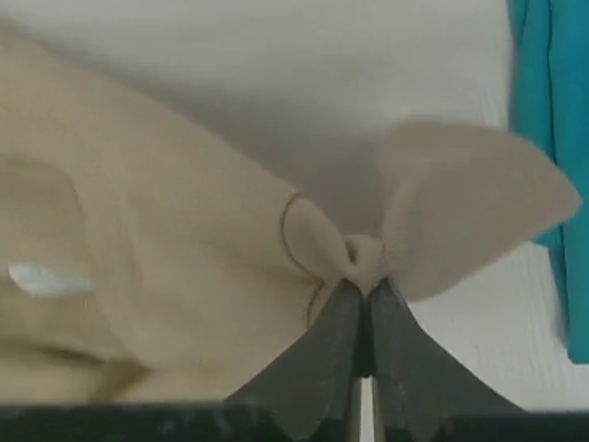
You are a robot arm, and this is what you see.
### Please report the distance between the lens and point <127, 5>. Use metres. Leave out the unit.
0.344

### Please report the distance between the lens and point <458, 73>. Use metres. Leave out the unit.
0.306

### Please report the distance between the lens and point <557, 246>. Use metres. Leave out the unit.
0.299

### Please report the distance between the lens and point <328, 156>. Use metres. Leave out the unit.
0.328

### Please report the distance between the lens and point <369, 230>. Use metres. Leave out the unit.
0.328

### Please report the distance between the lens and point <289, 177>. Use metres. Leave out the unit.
0.333

